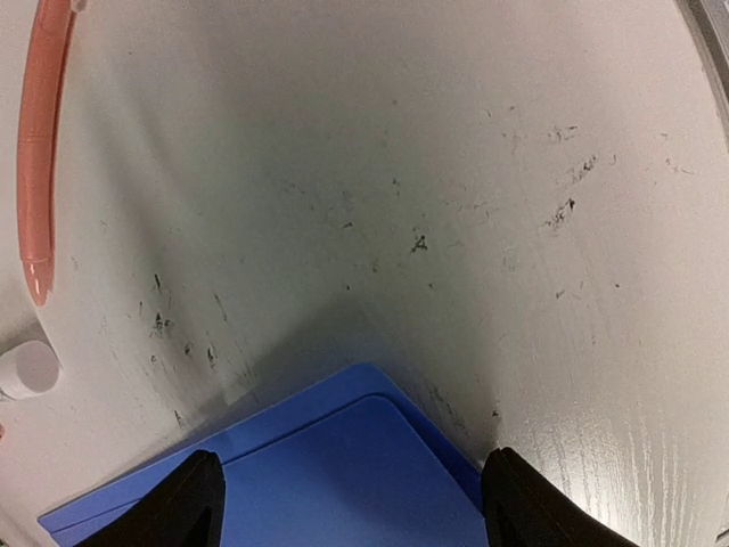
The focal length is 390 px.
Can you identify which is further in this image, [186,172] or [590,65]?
[186,172]

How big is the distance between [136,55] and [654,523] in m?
0.23

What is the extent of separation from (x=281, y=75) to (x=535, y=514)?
0.11 meters

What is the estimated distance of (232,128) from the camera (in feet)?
0.27

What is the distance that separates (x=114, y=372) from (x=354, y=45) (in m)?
0.12

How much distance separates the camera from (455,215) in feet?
0.26

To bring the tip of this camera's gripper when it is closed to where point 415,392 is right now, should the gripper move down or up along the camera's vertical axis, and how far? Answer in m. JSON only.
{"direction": "up", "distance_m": 0.023}

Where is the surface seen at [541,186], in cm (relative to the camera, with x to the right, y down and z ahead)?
(3.9, -1.8, 7.4)

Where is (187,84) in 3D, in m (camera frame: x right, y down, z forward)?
(-0.040, -0.045, 0.079)

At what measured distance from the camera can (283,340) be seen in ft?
0.31

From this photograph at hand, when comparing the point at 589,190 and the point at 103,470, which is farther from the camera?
the point at 103,470

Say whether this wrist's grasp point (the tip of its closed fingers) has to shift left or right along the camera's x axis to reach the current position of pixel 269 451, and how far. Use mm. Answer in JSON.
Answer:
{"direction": "left", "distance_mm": 23}

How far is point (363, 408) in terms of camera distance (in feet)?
0.30

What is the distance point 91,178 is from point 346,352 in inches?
3.35

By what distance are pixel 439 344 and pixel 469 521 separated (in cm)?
5.4

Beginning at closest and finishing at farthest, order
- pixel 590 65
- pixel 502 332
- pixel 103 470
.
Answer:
1. pixel 590 65
2. pixel 502 332
3. pixel 103 470

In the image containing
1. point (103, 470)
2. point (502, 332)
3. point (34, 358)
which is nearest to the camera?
point (502, 332)

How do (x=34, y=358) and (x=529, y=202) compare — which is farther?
(x=34, y=358)

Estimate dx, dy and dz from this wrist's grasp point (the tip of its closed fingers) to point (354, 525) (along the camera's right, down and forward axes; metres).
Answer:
(0.000, 0.020, 0.004)

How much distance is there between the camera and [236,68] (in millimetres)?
77

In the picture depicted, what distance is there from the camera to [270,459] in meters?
0.10

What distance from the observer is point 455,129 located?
0.07 meters

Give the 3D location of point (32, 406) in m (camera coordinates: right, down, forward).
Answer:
(-0.149, 0.060, 0.130)

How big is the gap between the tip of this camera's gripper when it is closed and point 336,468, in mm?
5

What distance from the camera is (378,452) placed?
9.1 cm

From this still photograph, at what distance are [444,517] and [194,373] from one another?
81mm

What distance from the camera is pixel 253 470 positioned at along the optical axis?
0.10 meters
